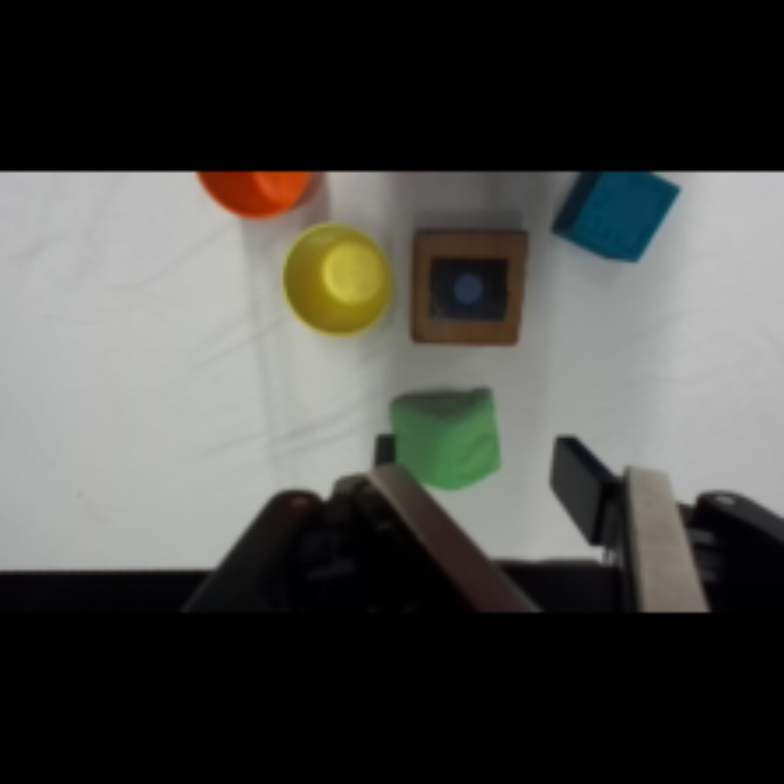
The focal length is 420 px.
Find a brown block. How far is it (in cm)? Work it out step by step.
Position in the image: (428, 246)
Edge pixels: (470, 232), (470, 344)
Span in pixels = 344 - 232 = 112 px
Real span ≈ 8.6 cm
Depth = focal length · real span / span in pixels = 420 · 8.6 / 112 = 32.2 cm
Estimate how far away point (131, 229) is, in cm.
36.8
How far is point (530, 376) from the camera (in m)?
0.396
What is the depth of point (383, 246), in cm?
36.3
